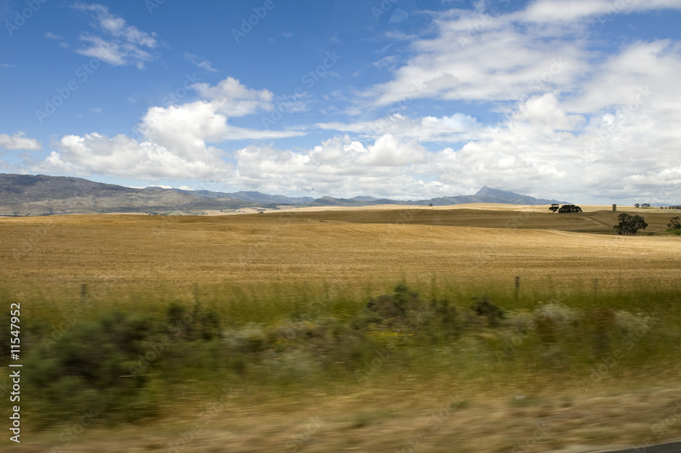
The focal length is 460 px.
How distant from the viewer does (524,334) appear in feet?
31.9

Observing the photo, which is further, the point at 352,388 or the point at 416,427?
the point at 352,388

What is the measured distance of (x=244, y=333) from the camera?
9180mm

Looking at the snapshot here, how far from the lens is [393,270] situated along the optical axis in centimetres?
2531

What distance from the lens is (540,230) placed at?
2749 inches

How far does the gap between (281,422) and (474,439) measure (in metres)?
2.34

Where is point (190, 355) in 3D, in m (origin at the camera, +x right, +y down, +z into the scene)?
(-2.46, 2.11, 7.57)

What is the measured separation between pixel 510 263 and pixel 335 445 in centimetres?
2849

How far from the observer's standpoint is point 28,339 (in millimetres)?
8008

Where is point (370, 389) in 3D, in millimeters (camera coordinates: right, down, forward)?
(456, 2506, 7125)

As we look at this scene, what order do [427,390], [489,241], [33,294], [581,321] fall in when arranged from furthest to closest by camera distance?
1. [489,241]
2. [33,294]
3. [581,321]
4. [427,390]

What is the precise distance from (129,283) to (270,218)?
2270 inches

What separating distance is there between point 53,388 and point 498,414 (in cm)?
590

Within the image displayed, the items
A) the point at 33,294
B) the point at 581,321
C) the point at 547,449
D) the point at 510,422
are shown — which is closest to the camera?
the point at 547,449

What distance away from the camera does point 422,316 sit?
34.8 feet

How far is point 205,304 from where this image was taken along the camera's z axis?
1222 centimetres

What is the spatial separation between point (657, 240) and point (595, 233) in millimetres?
14046

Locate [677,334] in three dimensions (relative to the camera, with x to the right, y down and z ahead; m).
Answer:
(7.11, 2.27, 9.77)

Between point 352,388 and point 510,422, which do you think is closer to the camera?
point 510,422

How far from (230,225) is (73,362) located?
5073cm

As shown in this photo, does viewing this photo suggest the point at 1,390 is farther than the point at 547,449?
Yes

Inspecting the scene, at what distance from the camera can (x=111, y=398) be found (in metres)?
6.11

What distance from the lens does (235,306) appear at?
1224cm
